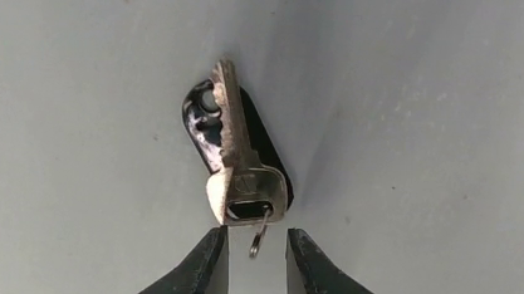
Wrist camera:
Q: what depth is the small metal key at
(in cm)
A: 15.2
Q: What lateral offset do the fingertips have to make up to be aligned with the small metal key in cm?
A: left by 0.3
